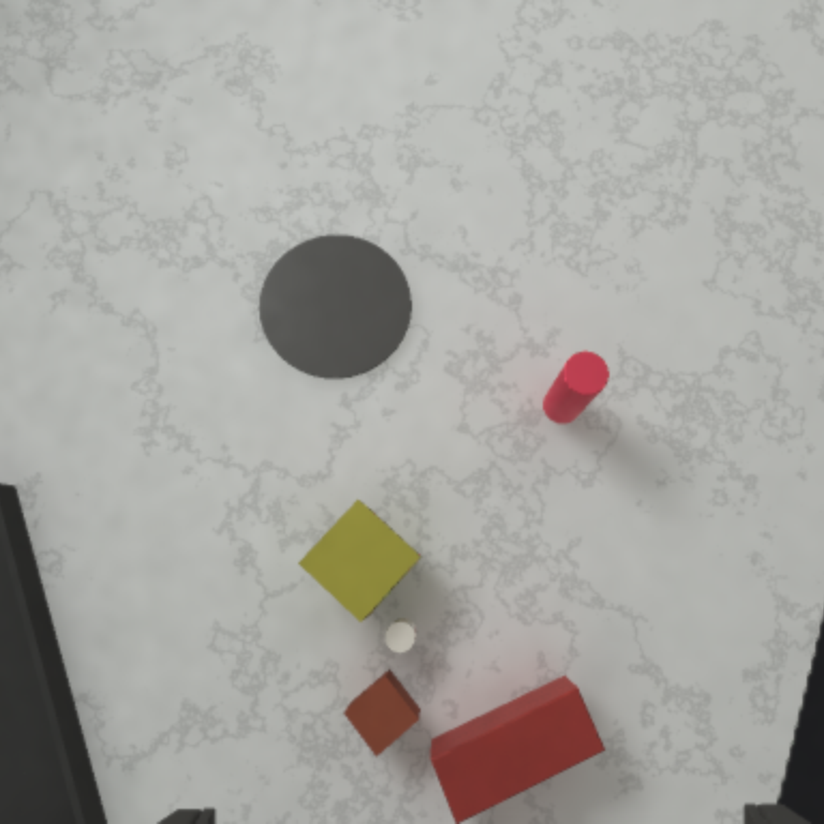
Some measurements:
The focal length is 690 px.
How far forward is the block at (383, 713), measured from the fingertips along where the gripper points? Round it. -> 25cm
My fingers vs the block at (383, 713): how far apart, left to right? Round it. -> left: 5cm
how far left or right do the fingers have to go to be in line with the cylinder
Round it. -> right: 5cm
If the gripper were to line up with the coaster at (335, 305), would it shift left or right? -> left
